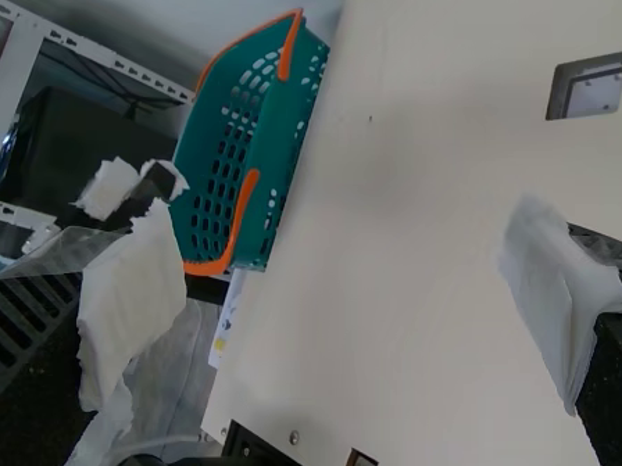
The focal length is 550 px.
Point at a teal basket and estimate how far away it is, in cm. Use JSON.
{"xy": [231, 164], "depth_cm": 91.3}
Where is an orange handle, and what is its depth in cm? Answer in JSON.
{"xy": [213, 268], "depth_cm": 69.7}
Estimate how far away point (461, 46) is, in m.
0.55
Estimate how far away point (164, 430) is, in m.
2.30
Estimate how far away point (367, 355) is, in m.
0.52
